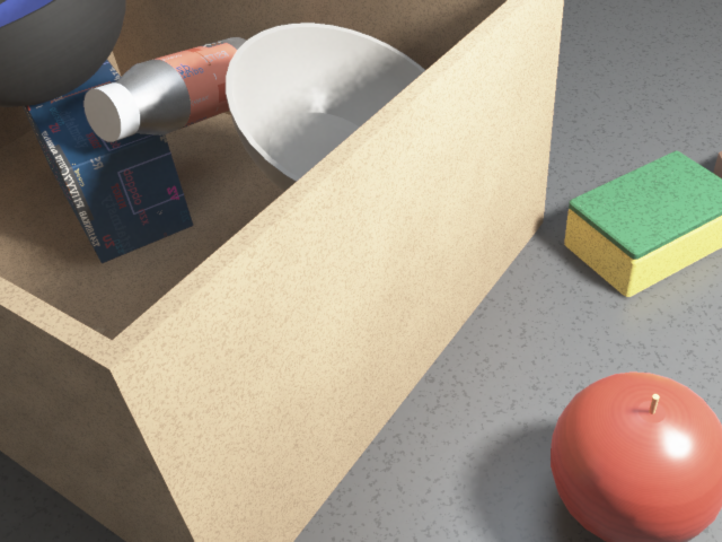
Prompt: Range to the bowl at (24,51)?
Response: The camera is 44.5 cm from the bowl at (24,51).

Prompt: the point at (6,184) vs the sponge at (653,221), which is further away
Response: Looks like the point at (6,184).

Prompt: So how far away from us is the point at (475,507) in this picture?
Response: Around 36.8 cm.

